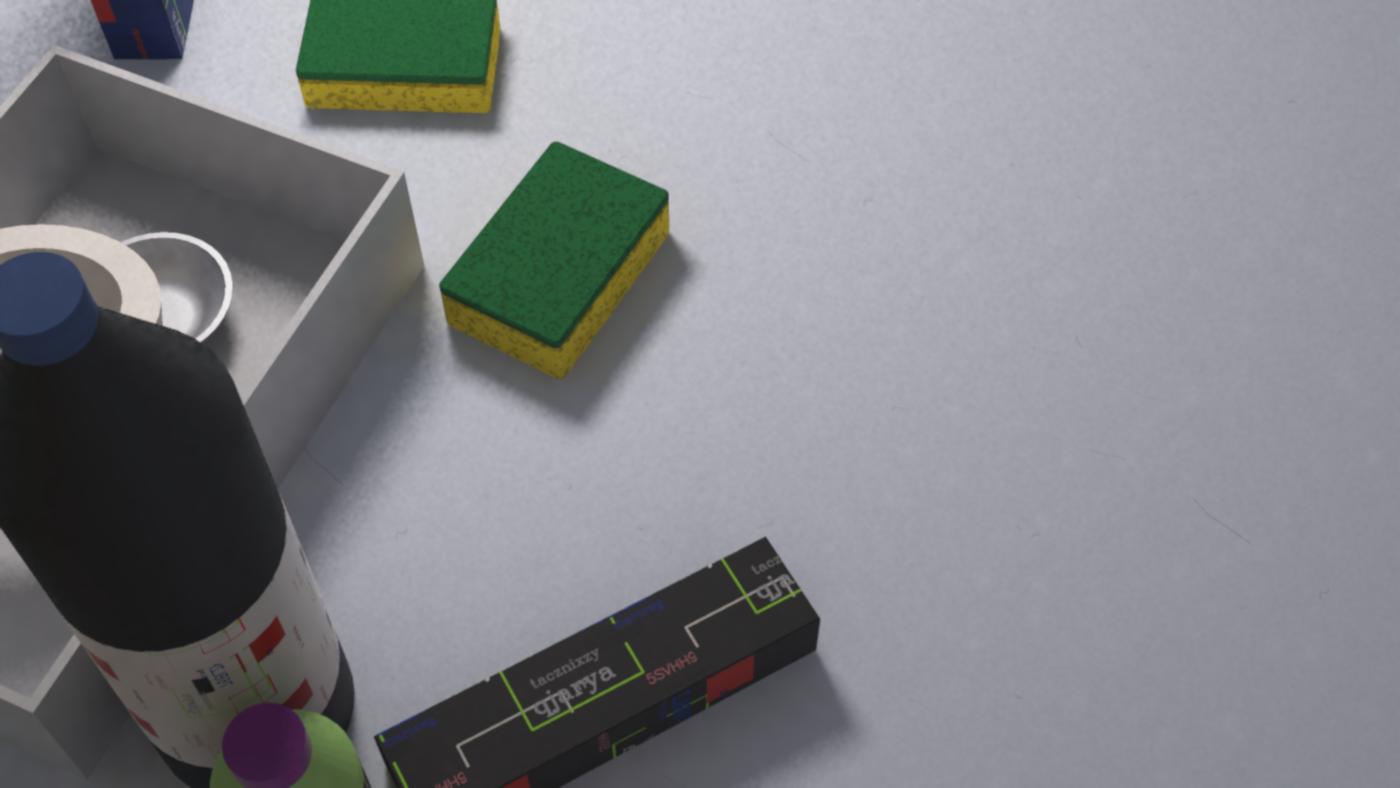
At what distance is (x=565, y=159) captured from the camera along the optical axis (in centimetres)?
90.4

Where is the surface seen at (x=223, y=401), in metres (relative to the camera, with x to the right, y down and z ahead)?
(-0.156, 0.002, 0.583)

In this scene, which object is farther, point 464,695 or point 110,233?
point 110,233

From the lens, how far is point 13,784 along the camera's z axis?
0.76 meters

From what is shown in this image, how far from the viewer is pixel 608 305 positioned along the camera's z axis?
2.898 feet

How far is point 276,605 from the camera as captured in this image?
0.66 m

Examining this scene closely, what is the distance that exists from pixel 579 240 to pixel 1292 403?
35.7 centimetres

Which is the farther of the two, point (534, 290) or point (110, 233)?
point (110, 233)

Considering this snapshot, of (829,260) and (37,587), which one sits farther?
(829,260)

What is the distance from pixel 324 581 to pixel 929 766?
0.28 metres

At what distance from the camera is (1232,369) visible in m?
0.88

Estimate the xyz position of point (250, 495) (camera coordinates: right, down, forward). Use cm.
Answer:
(-15.3, 3.4, 60.4)

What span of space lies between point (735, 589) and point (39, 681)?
0.31 metres

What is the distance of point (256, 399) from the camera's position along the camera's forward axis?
2.580 feet

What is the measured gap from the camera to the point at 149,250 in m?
0.89

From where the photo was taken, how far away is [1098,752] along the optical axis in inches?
30.37

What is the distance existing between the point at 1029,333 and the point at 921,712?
21.2 centimetres

